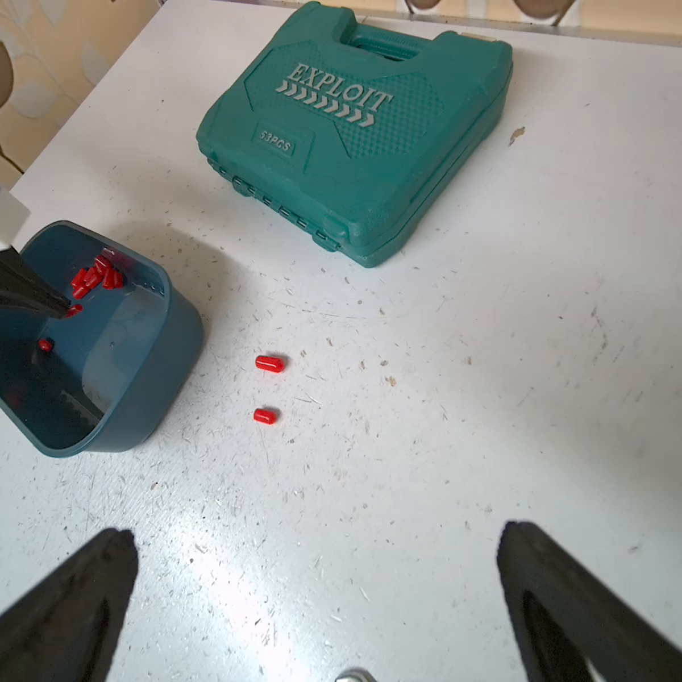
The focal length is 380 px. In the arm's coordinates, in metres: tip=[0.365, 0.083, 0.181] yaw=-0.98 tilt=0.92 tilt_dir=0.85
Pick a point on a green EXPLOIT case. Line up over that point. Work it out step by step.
Green EXPLOIT case: pixel (358, 112)
Spot straight below the gripper: (399, 530)
Error right in the picture ≈ 0.000 m
Error up in the picture ≈ 0.290 m
Picture right, in the arm's axes = (cos(yaw), sin(yaw)) = (cos(-0.98), sin(-0.98)) = (0.557, -0.830)
Picture up, in the arm's axes = (-sin(yaw), cos(yaw)) = (0.830, 0.557)
Move = error right × picture right + error up × picture up = 0.000 × (0.557, -0.830) + 0.290 × (0.830, 0.557) = (0.241, 0.162) m
New position = tip + move = (0.365, 0.083) + (0.241, 0.162) = (0.606, 0.245) m
Length of the move = √(0.241² + 0.162²) = 0.290 m
Lined up to begin with (within 0.02 m)? 0.290 ≥ 0.02, so no
